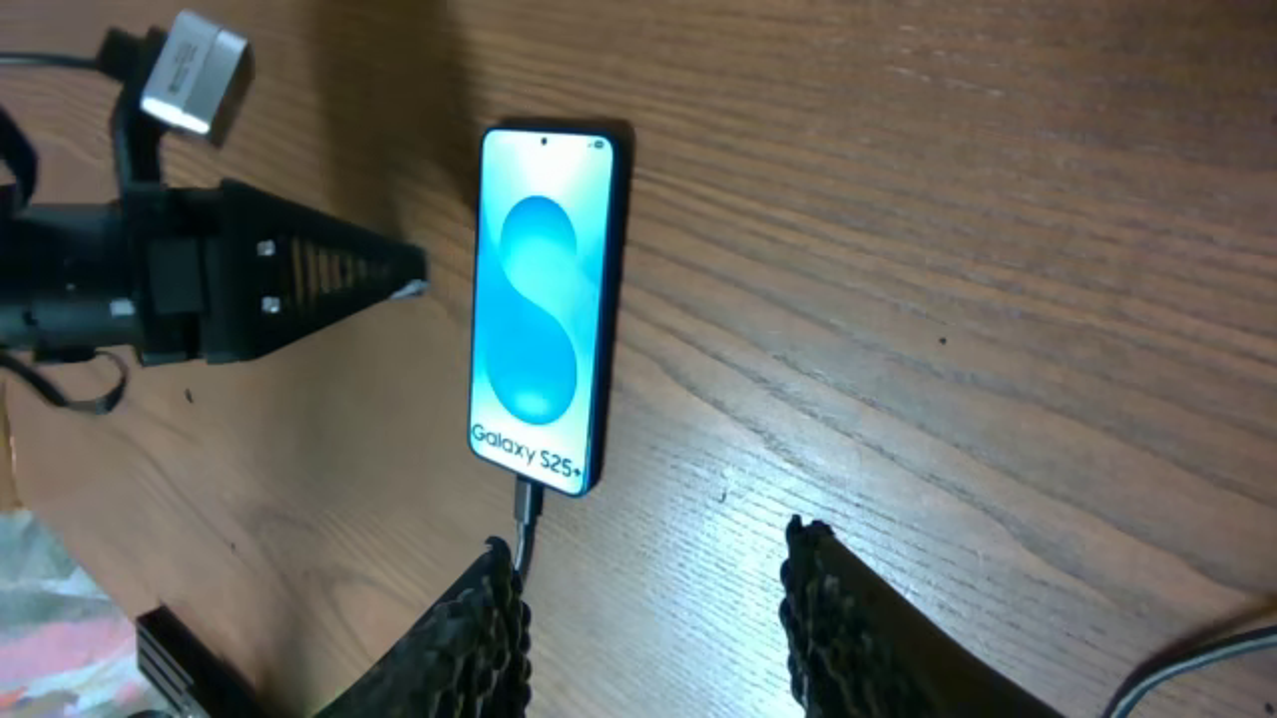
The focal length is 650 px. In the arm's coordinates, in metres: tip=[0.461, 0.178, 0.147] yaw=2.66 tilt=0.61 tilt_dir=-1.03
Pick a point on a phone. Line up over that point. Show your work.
Phone: at (555, 170)
Where the gripper would land: (861, 411)
Gap right in the picture ≈ -0.122 m
Gap up in the picture ≈ 0.089 m
Picture right, in the arm's axes = (cos(yaw), sin(yaw)) = (cos(2.66), sin(2.66)) = (-0.886, 0.463)
Picture up, in the arm's axes = (-sin(yaw), cos(yaw)) = (-0.463, -0.886)
Move = gap right × picture right + gap up × picture up = -0.122 × (-0.886, 0.463) + 0.089 × (-0.463, -0.886) = (0.067, -0.135) m
New position = tip + move = (0.461, 0.178) + (0.067, -0.135) = (0.528, 0.043) m
Distance to move = √(0.067² + (-0.135)²) = 0.151 m
Lined up before the move (within 0.02 m)? 0.151 ≥ 0.02, so no
